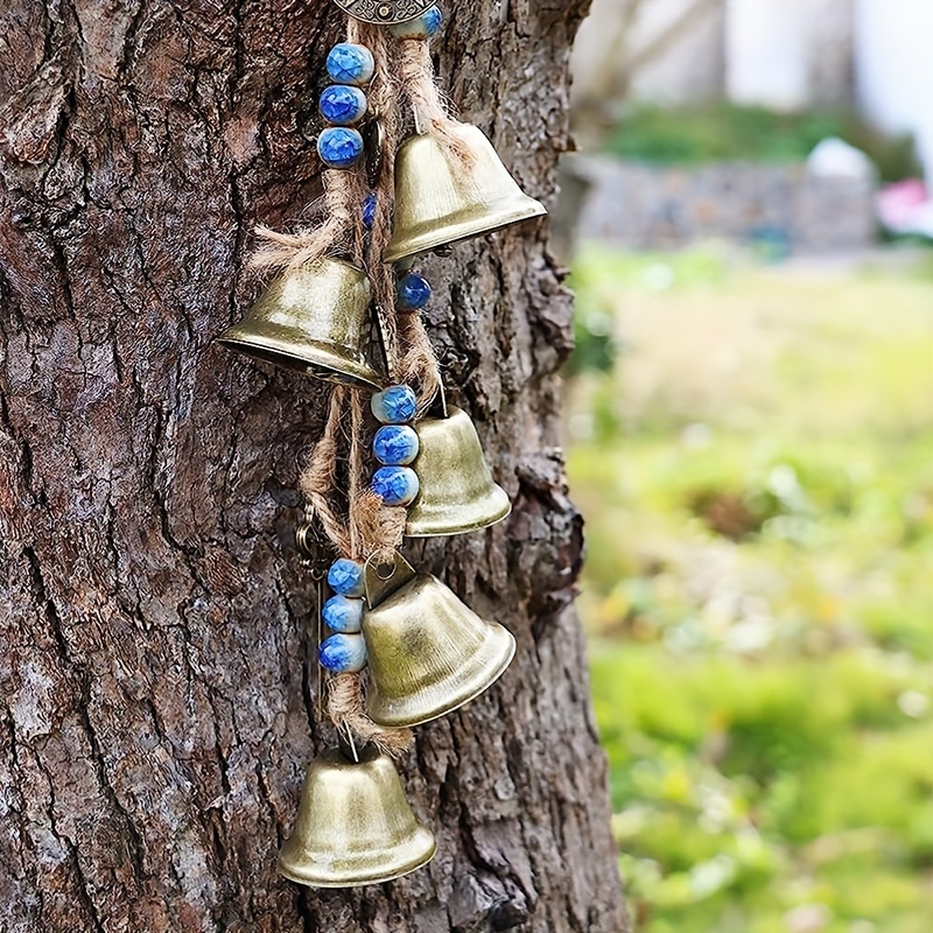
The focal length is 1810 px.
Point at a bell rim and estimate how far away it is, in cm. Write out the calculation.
Location: (300, 362)
Edges: (218, 337), (385, 381)
Size in pixels = √((385 - 218)² + (381 - 337)²) = 173 px
True size ≈ 4.2 cm
Depth = focal length · true size / size in pixels = 1810 · 4.2 / 173 = 43.9 cm
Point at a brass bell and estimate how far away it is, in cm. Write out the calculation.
Location: (425, 647)
Edges: (371, 560), (457, 708)
Size in pixels = √((457 - 371)² + (708 - 560)²) = 171 px
True size ≈ 4.5 cm
Depth = focal length · true size / size in pixels = 1810 · 4.5 / 171 = 47.6 cm
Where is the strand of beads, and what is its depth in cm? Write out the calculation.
Location: (344, 105)
Edges: (337, 168), (352, 43)
Size in pixels = √((352 - 337)² + (168 - 43)²) = 126 px
True size ≈ 3.1 cm
Depth = focal length · true size / size in pixels = 1810 · 3.1 / 126 = 44.5 cm
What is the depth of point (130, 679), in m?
0.48
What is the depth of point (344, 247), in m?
0.46
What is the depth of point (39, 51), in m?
0.44
